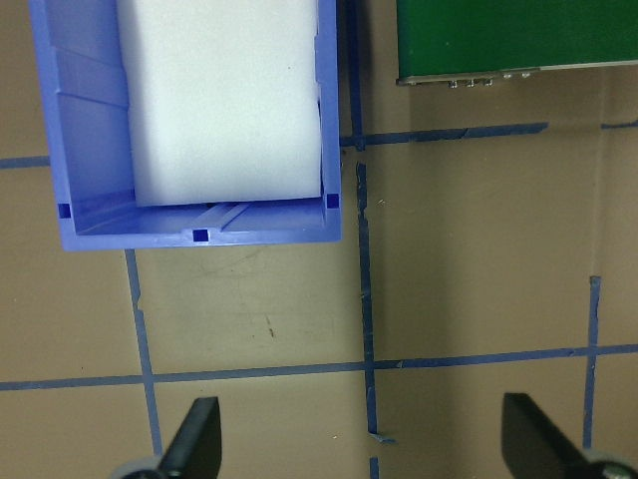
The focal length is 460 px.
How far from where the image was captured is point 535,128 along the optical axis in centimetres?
43.3

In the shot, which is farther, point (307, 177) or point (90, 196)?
point (307, 177)

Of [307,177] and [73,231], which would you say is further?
[307,177]

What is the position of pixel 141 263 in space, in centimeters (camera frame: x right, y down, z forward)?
(-18.5, 2.4, 46.8)

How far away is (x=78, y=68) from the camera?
34.4cm

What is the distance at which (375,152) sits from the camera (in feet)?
1.443

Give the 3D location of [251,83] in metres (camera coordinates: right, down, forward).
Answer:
(-0.064, -0.140, 0.414)

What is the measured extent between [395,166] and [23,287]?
0.398 metres

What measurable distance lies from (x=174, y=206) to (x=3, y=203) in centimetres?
17.7

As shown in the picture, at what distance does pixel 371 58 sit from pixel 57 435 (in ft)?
1.705

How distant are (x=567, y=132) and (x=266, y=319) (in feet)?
1.132

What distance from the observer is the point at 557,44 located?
357 millimetres

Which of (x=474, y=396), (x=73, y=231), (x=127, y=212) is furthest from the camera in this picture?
(x=474, y=396)

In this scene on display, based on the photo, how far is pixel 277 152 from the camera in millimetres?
425

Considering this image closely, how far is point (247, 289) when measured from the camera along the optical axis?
1.548 ft

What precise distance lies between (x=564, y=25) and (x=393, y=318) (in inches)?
11.73

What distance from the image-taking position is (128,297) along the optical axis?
0.476 m

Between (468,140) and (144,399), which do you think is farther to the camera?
(144,399)

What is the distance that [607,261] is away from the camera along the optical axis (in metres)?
0.460

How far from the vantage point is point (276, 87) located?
1.360 ft

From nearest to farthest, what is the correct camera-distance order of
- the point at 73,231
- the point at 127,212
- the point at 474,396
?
the point at 73,231
the point at 127,212
the point at 474,396

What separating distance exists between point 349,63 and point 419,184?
0.130m

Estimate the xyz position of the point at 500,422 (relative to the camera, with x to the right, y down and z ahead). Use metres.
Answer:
(0.193, 0.198, 0.500)
